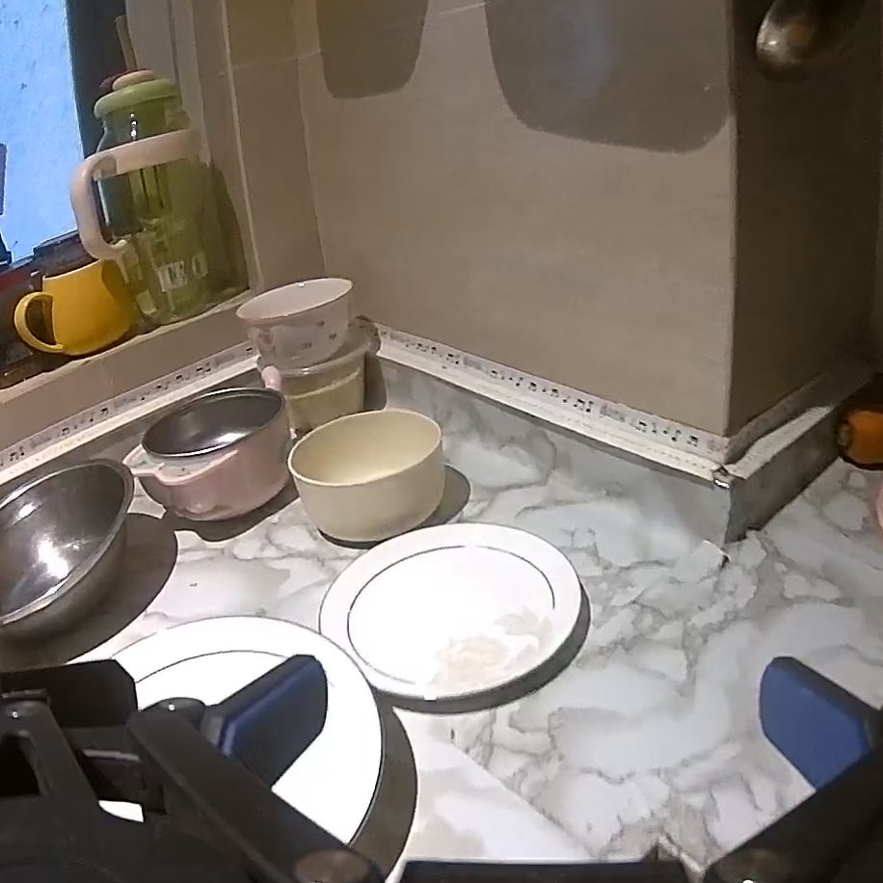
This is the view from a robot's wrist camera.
the plate seen at (463, 611) distance from lens (cm) = 42.6
estimated width of the cream bowl seen at (361, 494) (cm) = 10.3
Euclidean the steel bowl seen at (34, 568)–the cream bowl seen at (361, 494) (cm) = 30.4
the steel bowl seen at (34, 568) depth (from camera) (cm) = 47.9
